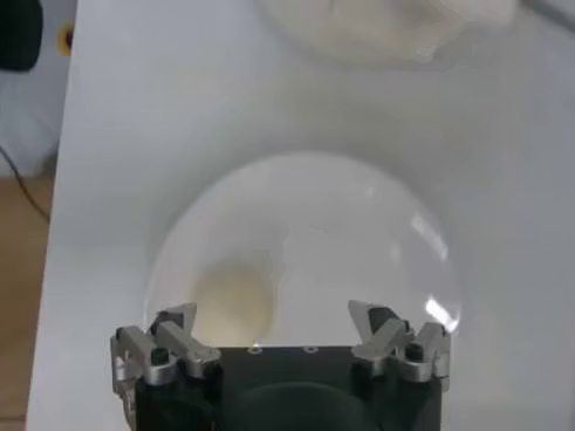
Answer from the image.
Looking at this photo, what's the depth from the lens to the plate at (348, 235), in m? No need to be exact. Around 0.40 meters.
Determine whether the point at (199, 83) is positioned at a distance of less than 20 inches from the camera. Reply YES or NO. YES
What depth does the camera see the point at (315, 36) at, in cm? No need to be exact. It's 40 centimeters away.
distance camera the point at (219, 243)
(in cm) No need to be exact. That's 37 centimeters.
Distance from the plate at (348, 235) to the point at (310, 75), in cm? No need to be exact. Close to 17 centimeters.
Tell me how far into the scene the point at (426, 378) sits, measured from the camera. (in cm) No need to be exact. 15 centimeters.
